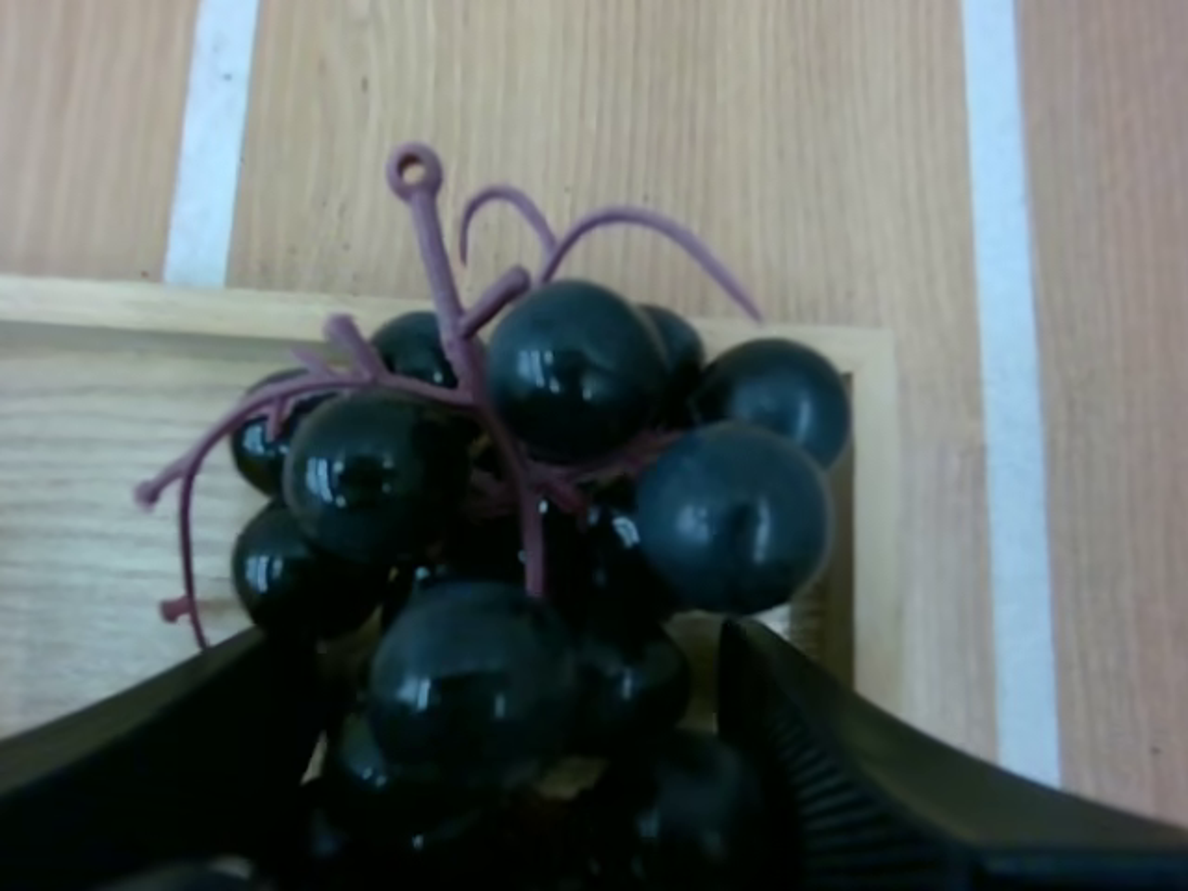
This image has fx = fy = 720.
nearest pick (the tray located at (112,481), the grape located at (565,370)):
the grape
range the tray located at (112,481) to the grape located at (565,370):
9.8 centimeters
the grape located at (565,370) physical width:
2.0 centimeters
